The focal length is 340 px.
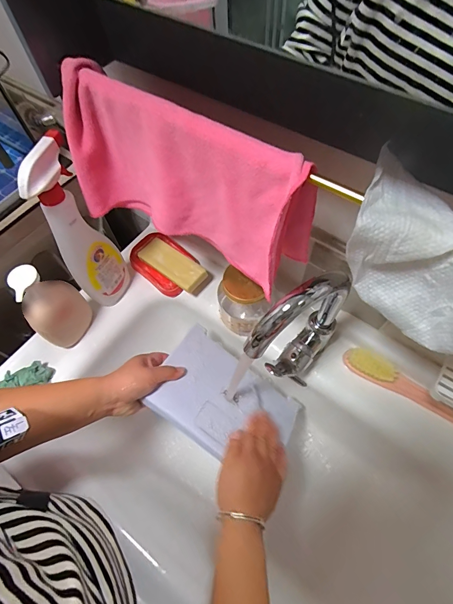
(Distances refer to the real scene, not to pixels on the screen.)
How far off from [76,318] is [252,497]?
368 millimetres

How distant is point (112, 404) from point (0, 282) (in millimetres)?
339

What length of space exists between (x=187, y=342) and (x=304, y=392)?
0.234 m

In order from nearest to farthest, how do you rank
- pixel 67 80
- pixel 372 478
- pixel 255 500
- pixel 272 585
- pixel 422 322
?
pixel 422 322, pixel 67 80, pixel 255 500, pixel 272 585, pixel 372 478

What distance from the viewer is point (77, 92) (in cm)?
37.2

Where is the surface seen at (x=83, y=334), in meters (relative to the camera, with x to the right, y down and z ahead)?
(-0.248, 0.056, 0.585)

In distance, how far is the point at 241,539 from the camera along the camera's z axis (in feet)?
1.233

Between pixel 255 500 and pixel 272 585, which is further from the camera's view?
pixel 272 585

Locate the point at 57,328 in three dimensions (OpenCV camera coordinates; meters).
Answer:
(-0.261, 0.041, 0.521)

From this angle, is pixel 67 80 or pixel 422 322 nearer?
pixel 422 322

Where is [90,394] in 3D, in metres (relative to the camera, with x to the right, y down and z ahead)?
(-0.166, 0.113, 0.414)

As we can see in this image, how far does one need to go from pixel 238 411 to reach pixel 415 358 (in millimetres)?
282

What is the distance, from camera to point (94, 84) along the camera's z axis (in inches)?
14.30

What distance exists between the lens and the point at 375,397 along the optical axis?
0.552 meters

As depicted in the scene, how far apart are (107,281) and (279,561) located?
0.517 m

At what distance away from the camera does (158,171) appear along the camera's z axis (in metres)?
0.401

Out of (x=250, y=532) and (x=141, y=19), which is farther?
(x=141, y=19)

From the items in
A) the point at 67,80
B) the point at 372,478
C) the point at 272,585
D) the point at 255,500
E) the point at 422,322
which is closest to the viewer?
the point at 422,322

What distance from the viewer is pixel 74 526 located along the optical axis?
364mm

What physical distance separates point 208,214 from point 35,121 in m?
0.367

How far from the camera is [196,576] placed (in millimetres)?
479

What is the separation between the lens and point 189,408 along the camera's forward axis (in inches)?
19.04

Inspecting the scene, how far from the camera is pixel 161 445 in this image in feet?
2.012
